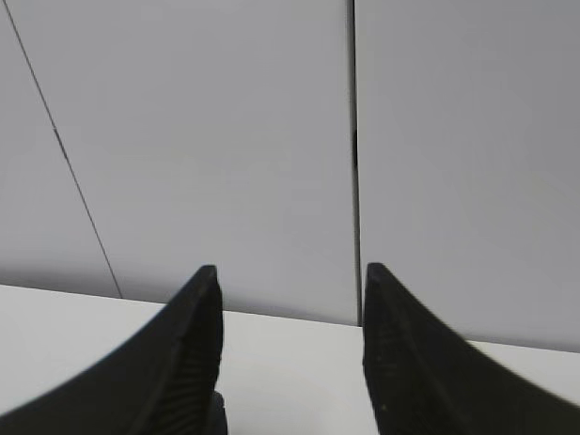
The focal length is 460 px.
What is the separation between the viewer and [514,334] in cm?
55.3

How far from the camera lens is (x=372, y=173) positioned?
466 mm

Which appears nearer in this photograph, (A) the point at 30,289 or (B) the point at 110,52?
(B) the point at 110,52

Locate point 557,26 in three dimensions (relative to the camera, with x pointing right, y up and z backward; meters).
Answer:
(0.202, 0.144, -0.344)

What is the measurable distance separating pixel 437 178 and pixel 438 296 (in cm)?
16.6

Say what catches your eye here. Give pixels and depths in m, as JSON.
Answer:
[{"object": "grey wall", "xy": [227, 131], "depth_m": 0.480}]

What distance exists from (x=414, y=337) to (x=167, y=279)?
0.622 meters

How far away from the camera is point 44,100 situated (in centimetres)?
52.1

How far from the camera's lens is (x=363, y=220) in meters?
0.507

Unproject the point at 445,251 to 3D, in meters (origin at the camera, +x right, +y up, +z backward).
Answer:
(0.168, -0.037, -0.503)

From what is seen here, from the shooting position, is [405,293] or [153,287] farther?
[153,287]

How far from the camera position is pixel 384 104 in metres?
0.417

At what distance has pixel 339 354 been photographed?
1.867 ft

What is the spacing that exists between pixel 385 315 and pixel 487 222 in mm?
413

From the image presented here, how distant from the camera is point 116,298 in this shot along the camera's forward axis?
29.15 inches

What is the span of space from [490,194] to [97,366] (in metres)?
0.436

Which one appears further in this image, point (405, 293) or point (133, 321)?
point (133, 321)

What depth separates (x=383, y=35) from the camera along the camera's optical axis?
0.379 metres
